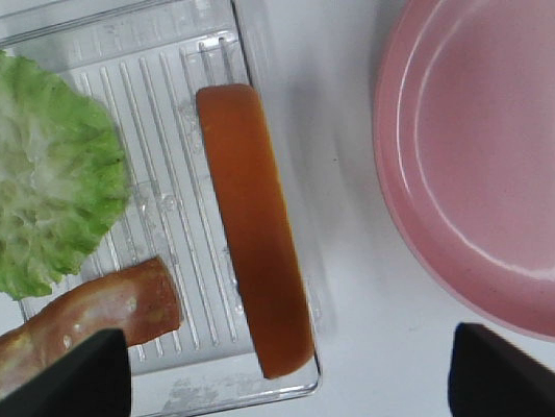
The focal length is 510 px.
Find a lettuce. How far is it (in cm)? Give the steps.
Position in the image: (43, 181)
Endpoints: (43, 70), (43, 294)
Size in pixels = 294 - 70 = 224 px
Actual size: about 11.1 cm
Distance from the camera = focal length * actual size / size in pixels = 510 * 11.1 / 224 = 25.3 cm
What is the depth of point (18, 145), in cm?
25.0
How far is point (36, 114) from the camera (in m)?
0.26
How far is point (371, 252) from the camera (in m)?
0.28
